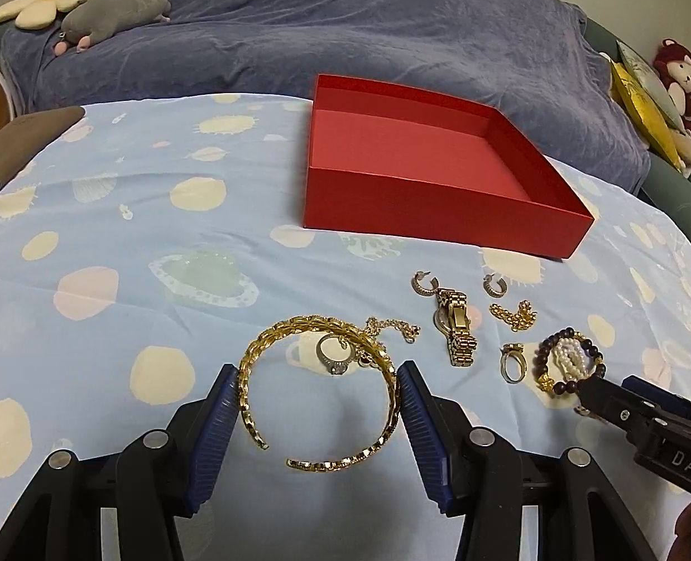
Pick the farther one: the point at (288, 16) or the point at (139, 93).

The point at (288, 16).

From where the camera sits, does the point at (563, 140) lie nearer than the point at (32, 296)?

No.

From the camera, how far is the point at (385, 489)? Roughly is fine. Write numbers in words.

Five inches.

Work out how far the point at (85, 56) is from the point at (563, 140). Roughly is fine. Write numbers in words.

Fifty-six inches.

